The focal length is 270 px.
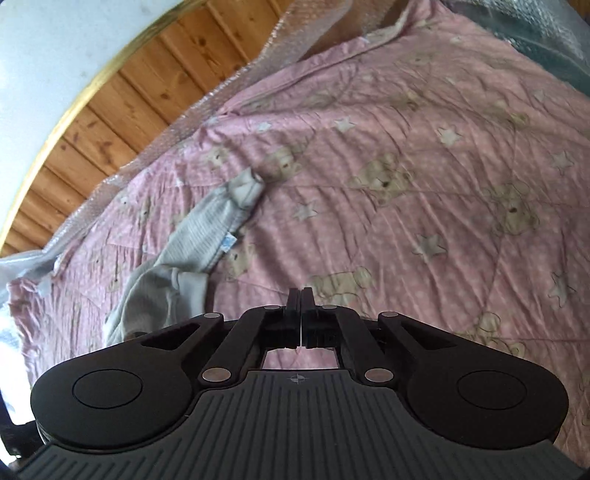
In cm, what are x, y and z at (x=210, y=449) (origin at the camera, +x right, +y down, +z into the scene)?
(-1.6, 3.9, 3.7)

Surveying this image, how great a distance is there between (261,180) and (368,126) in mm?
147

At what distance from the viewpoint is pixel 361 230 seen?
0.811 ft

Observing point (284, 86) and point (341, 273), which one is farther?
point (284, 86)

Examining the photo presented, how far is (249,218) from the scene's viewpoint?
325 mm

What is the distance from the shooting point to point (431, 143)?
249mm

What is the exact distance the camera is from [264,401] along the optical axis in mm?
50

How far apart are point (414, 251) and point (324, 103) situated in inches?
10.08

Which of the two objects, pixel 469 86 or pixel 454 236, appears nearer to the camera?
pixel 454 236

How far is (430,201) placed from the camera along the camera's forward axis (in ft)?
0.738

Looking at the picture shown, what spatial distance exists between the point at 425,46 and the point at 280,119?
0.262 metres

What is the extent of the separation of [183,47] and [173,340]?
1.310 feet

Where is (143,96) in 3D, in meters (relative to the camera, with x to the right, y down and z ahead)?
(-0.244, -0.216, 0.336)

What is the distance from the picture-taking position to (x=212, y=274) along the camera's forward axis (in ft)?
1.032

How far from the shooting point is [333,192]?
28.2 cm

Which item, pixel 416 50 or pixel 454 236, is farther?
pixel 416 50

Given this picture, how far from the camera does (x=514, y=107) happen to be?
0.213 m
